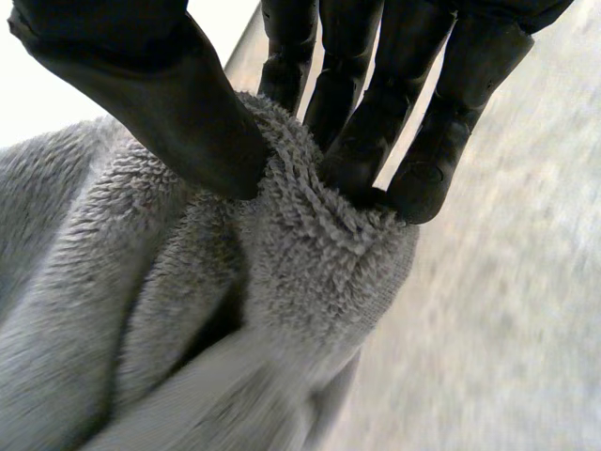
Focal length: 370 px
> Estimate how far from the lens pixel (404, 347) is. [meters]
About 0.596 metres from the camera.
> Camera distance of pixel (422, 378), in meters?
Somewhere near 0.575 metres.
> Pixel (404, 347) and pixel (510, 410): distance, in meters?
About 0.163 metres.
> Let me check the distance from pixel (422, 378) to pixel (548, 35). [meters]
approx 0.595 metres
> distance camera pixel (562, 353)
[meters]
0.506 metres.
